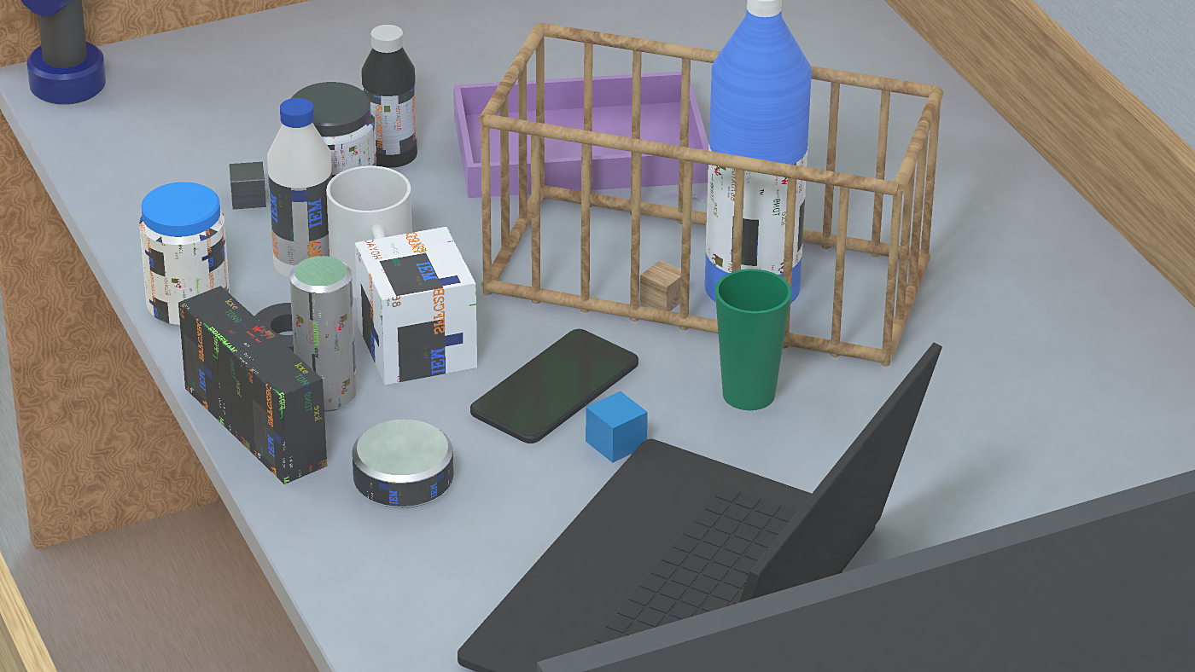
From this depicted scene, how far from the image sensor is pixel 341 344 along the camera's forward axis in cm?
289.0

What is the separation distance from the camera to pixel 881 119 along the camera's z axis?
9.973 ft

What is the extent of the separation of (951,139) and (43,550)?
115.1 cm

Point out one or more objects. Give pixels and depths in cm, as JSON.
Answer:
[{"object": "block", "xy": [661, 286], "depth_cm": 303.9}, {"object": "bottle", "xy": [298, 188], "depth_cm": 303.2}]

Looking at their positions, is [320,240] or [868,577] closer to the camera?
[868,577]

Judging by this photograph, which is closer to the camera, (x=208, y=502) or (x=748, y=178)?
(x=748, y=178)

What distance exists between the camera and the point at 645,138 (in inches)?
129.28

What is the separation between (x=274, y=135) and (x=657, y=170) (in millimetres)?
384

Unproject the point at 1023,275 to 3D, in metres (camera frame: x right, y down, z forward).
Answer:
(0.393, -0.056, 3.106)

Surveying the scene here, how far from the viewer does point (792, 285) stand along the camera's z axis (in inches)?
120.32

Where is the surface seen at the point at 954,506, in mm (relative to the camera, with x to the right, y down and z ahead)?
(301, 144, 2831)

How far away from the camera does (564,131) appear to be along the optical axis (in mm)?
2945

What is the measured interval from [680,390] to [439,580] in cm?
33.0

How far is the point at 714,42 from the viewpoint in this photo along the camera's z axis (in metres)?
3.437

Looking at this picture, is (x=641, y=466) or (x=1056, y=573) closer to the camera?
(x=1056, y=573)

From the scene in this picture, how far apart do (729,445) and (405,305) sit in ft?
1.006

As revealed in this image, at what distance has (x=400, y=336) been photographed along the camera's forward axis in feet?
9.635

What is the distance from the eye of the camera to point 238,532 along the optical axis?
377.5 centimetres
